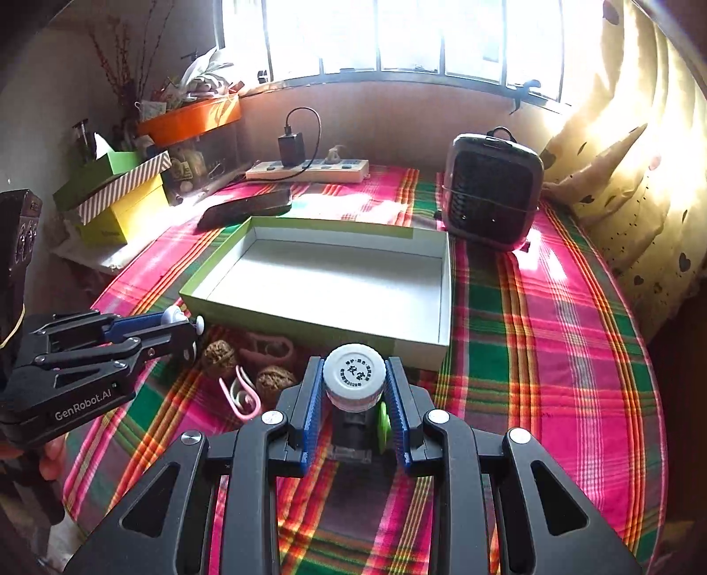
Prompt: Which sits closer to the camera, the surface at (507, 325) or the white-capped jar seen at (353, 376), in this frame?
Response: Looks like the white-capped jar seen at (353, 376).

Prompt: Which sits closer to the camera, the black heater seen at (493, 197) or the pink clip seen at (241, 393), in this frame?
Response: Looks like the pink clip.

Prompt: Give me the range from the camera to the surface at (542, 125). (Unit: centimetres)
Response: That's 38.9 cm.

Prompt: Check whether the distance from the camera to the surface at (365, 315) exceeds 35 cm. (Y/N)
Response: N.

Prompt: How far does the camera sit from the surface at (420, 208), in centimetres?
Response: Somewhere near 39.0 cm.

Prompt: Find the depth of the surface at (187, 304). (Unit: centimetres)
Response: The depth is 23.1 cm.

